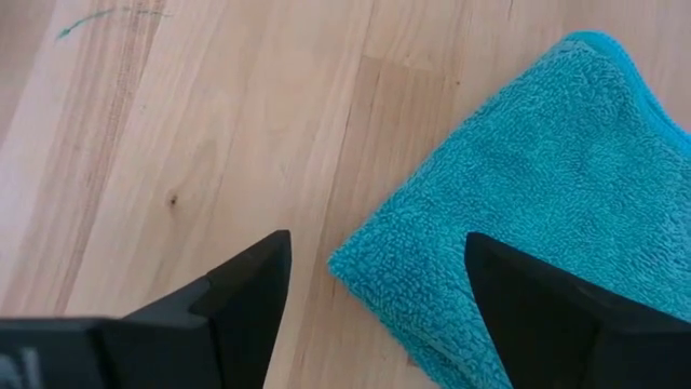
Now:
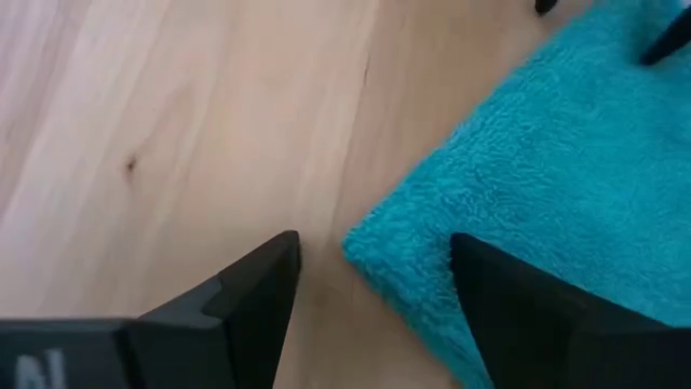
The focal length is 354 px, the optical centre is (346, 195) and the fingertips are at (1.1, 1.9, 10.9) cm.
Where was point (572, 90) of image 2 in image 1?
[507, 135]
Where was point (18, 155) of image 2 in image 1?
[96, 195]
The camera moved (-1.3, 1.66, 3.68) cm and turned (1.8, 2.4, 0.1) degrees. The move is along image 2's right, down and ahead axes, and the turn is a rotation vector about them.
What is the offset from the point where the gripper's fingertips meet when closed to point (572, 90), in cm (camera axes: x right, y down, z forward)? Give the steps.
Same point in image 1: (507, 135)
Lens distortion: small
Without the rotation = (507, 135) rotated by (-1.8, -2.4, -0.1) degrees = (489, 147)
Parallax in x = 489 - 572 = -83 px
Pixels from centre = 489 - 346 = 143 px
Depth = (focal length * move right - pixels from centre * move ahead) / parallax = (354 * (-1.3) - 143 * 3.68) / (-83) = (-460.2 - 526.24) / (-83) = -986.44 / (-83) = 11.9 cm
Right of the camera = (x - centre x) * depth / focal length = (572 - 346) * 11.9 / 354 = 7.6 cm
Down from the camera = (y - centre y) * depth / focal length = (90 - 195) * 11.9 / 354 = -3.5 cm
From the fingertips = (right, down, depth) - fingertips = (7.6, -3.5, 11.9) - (1.1, 1.9, 10.9) = (6.5, -5.4, 1.0) cm
Between the fingers? no
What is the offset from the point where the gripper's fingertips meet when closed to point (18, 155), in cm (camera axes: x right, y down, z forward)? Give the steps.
Same point in image 1: (96, 195)
Lens distortion: small
Without the rotation = (96, 195) rotated by (-1.8, -2.4, -0.1) degrees = (73, 207)
Parallax in x = 73 - 18 = 55 px
Pixels from centre = 73 - 346 = -273 px
Depth = (focal length * move right - pixels from centre * move ahead) / parallax = (354 * (-1.3) - (-273) * 3.68) / 55 = (-460.2 - (-1004.64)) / 55 = 544.44 / 55 = 9.9 cm
Right of the camera = (x - centre x) * depth / focal length = (18 - 346) * 9.9 / 354 = -9.2 cm
Down from the camera = (y - centre y) * depth / focal length = (155 - 195) * 9.9 / 354 = -1.1 cm
From the fingertips = (right, down, depth) - fingertips = (-9.2, -1.1, 9.9) - (1.1, 1.9, 10.9) = (-10.3, -3.0, -1.0) cm
Between the fingers? no
